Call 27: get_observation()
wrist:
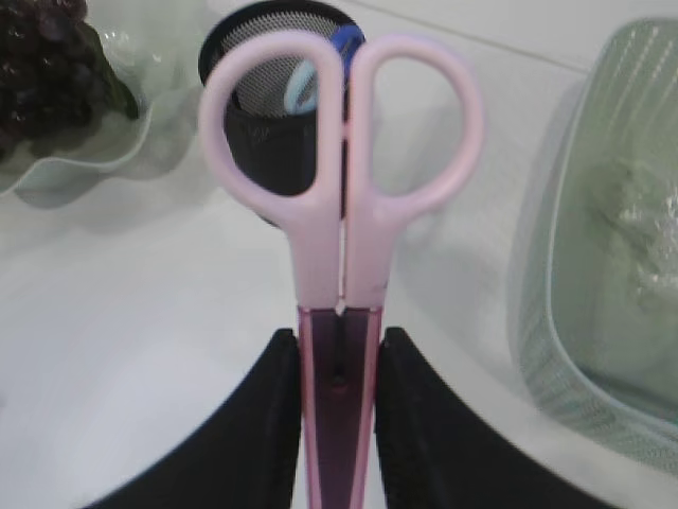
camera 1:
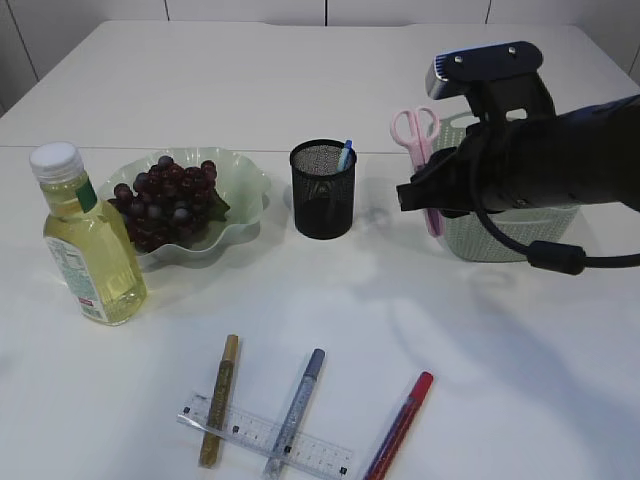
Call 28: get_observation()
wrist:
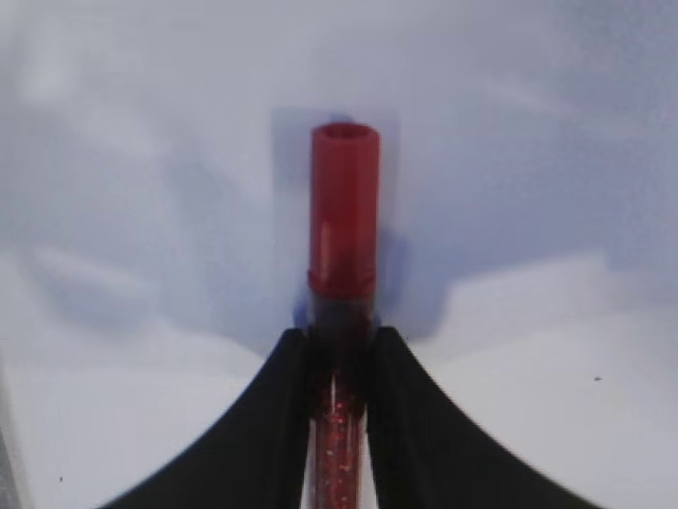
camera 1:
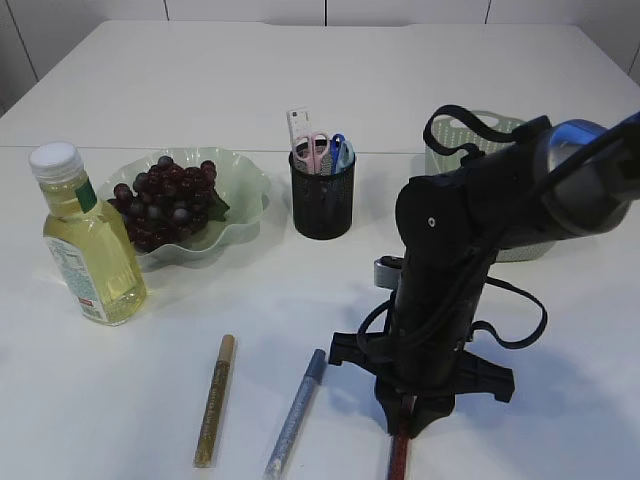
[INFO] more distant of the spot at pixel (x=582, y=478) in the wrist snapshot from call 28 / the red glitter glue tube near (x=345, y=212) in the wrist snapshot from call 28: the spot at pixel (x=582, y=478) in the wrist snapshot from call 28
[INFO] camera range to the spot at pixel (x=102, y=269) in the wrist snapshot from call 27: 31.9 cm
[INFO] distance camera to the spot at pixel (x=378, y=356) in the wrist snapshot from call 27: 10.9 cm
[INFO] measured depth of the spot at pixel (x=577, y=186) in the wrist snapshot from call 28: 10.2 cm
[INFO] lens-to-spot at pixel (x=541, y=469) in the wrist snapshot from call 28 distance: 14.1 cm
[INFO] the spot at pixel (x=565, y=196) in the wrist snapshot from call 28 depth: 10.3 cm
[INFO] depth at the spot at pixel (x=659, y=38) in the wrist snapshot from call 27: 27.2 cm
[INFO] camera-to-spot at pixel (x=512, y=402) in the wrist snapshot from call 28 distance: 13.0 cm
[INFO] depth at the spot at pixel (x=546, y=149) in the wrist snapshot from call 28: 9.8 cm
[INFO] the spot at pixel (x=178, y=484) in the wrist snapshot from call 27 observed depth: 6.4 cm
